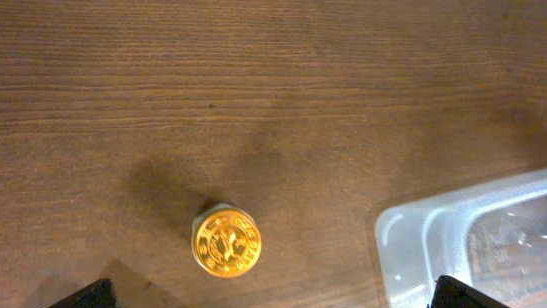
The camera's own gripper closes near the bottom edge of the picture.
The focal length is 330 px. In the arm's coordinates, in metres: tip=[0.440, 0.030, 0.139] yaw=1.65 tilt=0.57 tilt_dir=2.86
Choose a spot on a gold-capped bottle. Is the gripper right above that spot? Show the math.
Gold-capped bottle: pixel (225, 243)
Where the gripper would land: (240, 250)
Offset right in the image ≈ -0.009 m
Offset up in the image ≈ 0.004 m
Image right, in the arm's axes = (cos(yaw), sin(yaw)) = (cos(1.65), sin(1.65)) = (-0.079, 0.997)
Image up, in the arm's axes = (-sin(yaw), cos(yaw)) = (-0.997, -0.079)
Move = offset right · image right + offset up · image up = -0.009 · (-0.079, 0.997) + 0.004 · (-0.997, -0.079) = (-0.003, -0.009) m
Target = tip + move = (0.440, 0.030) + (-0.003, -0.009) = (0.437, 0.021) m
Distance to move = √((-0.003)² + (-0.009)²) = 0.009 m
Lined up (within 0.02 m)? 0.009 < 0.02, so yes
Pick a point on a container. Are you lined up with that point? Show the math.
Container: pixel (427, 235)
Where the gripper would land: (240, 250)
Offset right in the image ≈ 0.167 m
Offset up in the image ≈ 0.001 m
Image right, in the arm's axes = (cos(yaw), sin(yaw)) = (cos(1.65), sin(1.65)) = (-0.079, 0.997)
Image up, in the arm's axes = (-sin(yaw), cos(yaw)) = (-0.997, -0.079)
Move = offset right · image right + offset up · image up = 0.167 · (-0.079, 0.997) + 0.001 · (-0.997, -0.079) = (-0.014, 0.166) m
Target = tip + move = (0.440, 0.030) + (-0.014, 0.166) = (0.426, 0.196) m
Distance to move = √((-0.014)² + 0.166²) = 0.167 m
Lined up (within 0.02 m)? 0.167 ≥ 0.02, so no
